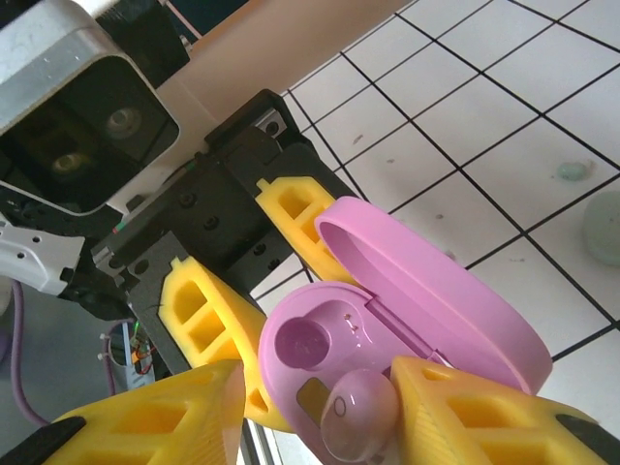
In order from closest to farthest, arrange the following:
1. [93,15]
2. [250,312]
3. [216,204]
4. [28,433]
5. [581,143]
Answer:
[93,15], [250,312], [216,204], [581,143], [28,433]

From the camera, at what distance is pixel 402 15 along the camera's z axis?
57.5 centimetres

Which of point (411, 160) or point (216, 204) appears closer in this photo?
point (216, 204)

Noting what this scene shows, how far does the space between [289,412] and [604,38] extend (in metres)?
0.516

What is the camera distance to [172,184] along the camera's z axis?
145 millimetres

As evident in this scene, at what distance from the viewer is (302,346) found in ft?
0.361

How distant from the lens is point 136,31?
98mm

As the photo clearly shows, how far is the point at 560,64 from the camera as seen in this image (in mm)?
417

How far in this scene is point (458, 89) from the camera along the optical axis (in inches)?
18.18

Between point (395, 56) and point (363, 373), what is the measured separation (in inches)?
21.59

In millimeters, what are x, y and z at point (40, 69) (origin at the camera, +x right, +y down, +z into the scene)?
(-57, -36, 81)

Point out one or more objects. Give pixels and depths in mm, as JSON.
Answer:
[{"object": "small mint earbud", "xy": [572, 171], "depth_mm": 352}, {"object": "desk", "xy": [504, 77], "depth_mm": 441}]

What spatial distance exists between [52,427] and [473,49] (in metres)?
0.557

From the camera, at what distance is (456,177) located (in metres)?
0.407

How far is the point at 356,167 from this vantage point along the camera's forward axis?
1.554ft

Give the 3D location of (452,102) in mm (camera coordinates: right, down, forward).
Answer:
(172, -161, 457)

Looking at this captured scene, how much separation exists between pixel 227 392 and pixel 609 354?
0.322 meters

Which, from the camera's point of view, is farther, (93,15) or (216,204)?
(216,204)
